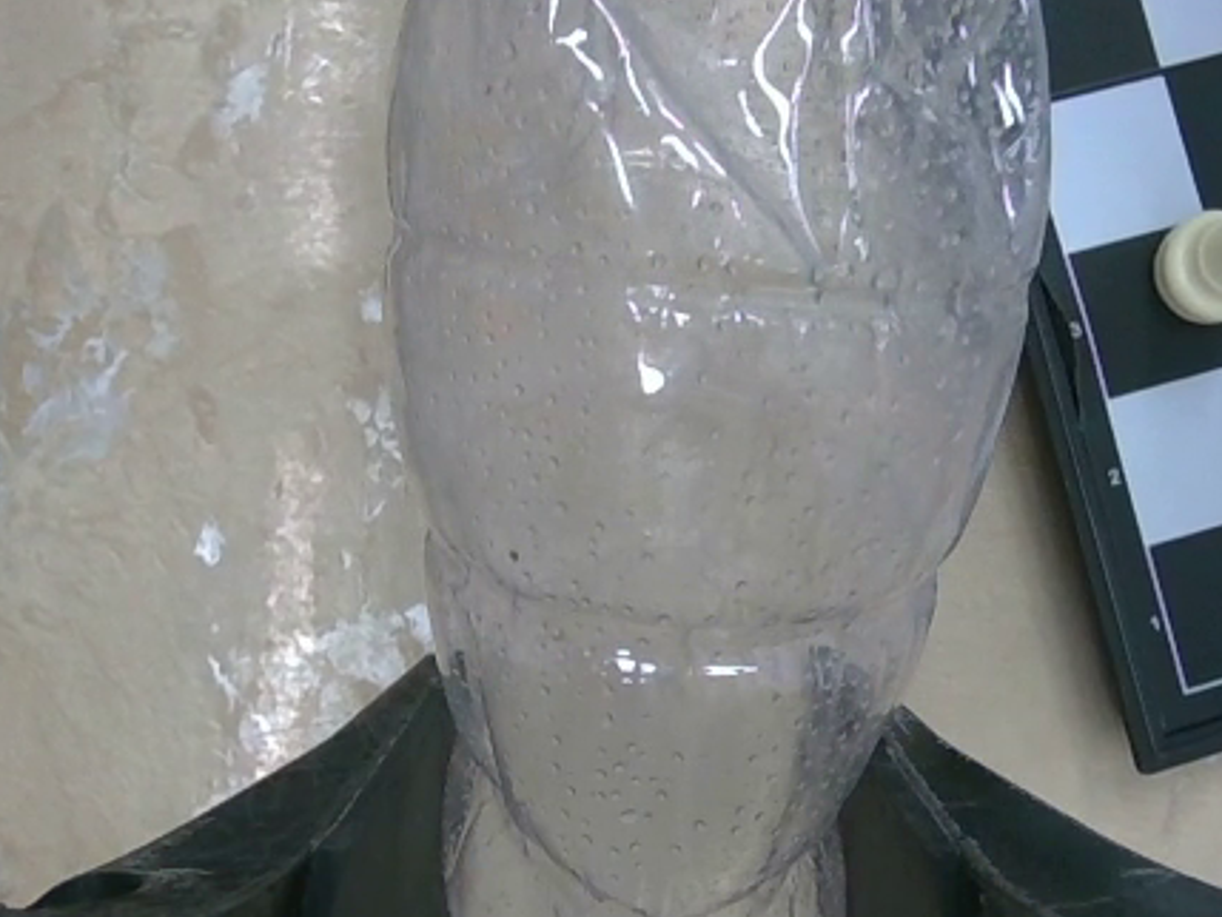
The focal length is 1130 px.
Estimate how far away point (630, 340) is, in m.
0.078
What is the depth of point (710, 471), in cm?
8.1
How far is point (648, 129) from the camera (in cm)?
7.6
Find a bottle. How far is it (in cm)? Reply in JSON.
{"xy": [722, 115], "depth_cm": 7.6}
